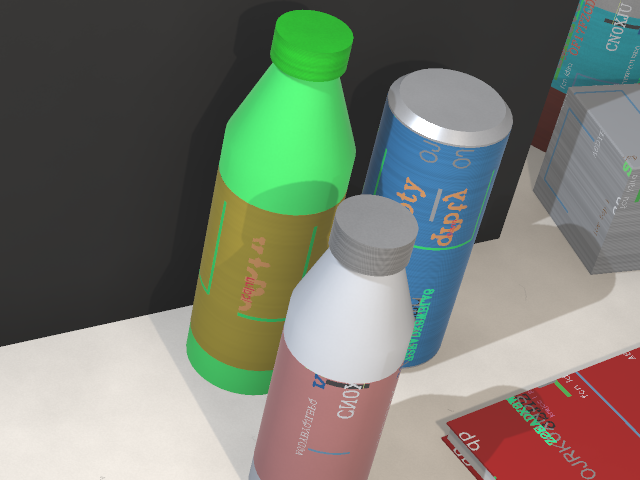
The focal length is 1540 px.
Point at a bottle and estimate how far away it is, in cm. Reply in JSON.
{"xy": [341, 349], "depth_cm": 55.3}
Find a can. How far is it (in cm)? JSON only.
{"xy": [438, 183], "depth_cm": 62.7}
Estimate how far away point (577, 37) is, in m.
0.813
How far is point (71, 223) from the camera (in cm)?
63.6
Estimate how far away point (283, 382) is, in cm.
57.9
